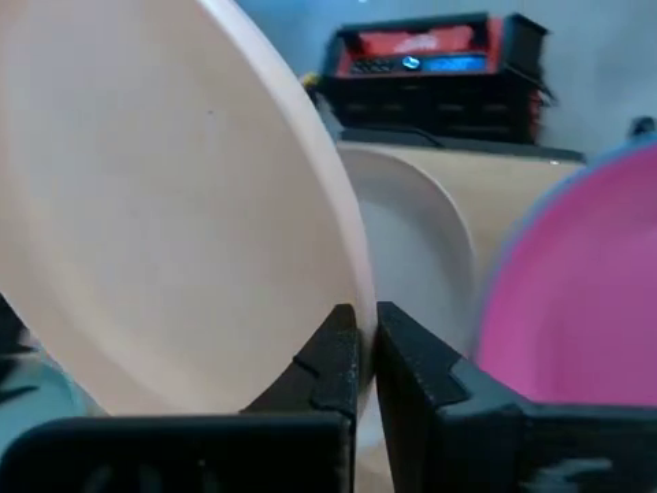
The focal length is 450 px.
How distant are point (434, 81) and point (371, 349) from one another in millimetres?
1031

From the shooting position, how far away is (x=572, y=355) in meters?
0.198

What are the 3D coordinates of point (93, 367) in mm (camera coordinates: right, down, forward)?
(-90, 46, 168)

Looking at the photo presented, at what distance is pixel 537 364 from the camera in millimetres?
198

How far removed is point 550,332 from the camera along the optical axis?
20.1 cm

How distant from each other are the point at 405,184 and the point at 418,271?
0.193 feet

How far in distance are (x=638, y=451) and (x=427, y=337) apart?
0.162 ft

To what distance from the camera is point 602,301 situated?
199mm

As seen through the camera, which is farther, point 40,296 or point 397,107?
point 397,107

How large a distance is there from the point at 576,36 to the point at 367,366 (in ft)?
5.044

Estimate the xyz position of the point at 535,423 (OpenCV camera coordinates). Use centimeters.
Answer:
(1.8, 1.5, 3.9)

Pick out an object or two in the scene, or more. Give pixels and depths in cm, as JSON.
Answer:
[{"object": "white plate", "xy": [416, 252], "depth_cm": 27.2}]

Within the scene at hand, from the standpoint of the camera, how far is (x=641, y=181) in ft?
0.631

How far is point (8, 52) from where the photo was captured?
0.138 m

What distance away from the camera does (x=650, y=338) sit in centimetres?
19.0

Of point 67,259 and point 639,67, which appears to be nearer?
point 67,259

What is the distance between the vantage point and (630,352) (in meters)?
0.192
